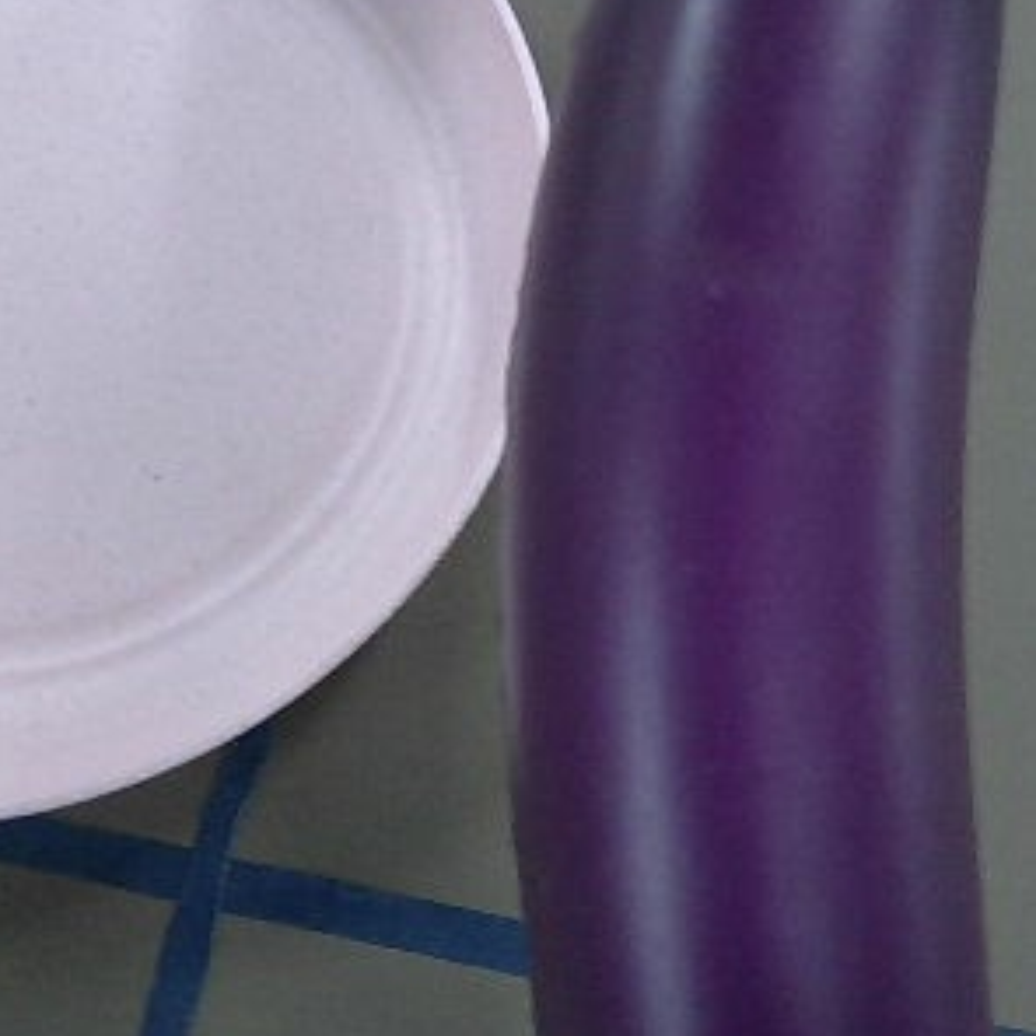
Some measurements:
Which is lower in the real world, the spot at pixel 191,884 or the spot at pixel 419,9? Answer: the spot at pixel 191,884
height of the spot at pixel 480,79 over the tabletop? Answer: 33 mm
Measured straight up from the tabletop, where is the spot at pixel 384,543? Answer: 23 mm
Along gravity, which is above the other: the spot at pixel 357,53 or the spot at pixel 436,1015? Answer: the spot at pixel 357,53
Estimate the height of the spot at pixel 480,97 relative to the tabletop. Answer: 32 mm
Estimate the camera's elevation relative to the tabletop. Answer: 319 mm
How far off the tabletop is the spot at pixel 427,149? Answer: 21 mm
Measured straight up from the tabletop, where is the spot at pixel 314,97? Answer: 17 mm
